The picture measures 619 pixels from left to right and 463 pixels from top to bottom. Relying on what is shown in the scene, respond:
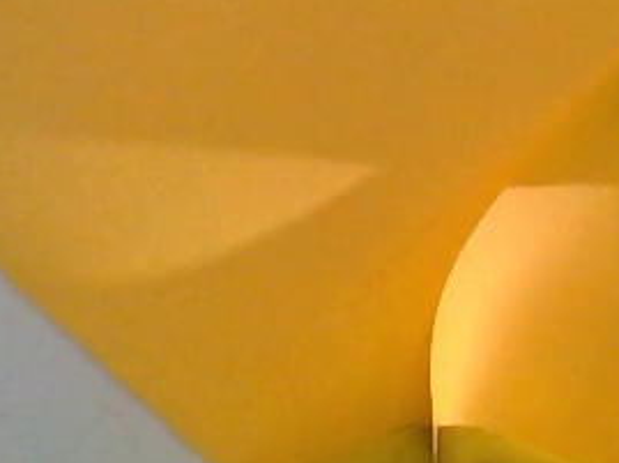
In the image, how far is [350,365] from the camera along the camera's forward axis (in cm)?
9.6

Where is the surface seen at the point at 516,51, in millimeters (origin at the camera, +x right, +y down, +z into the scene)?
(22, -19, 92)

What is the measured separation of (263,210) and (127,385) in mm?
22

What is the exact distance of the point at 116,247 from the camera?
9.2 cm

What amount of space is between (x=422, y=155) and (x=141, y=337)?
33 mm

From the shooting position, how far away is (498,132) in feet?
0.306

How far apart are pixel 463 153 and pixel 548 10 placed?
1.8 cm

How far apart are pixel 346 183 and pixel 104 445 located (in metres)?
0.035

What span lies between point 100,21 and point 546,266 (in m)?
0.052

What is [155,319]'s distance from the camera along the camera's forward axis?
94 mm

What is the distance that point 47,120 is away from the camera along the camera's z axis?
0.090 metres

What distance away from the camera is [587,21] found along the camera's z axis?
93 millimetres

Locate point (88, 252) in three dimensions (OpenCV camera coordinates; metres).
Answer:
(-0.021, 0.002, 0.092)

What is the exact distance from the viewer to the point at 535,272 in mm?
94

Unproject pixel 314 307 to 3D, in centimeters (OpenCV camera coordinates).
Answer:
(0.1, 0.8, 9.5)

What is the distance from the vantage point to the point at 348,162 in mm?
93

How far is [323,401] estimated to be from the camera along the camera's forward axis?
3.78 inches
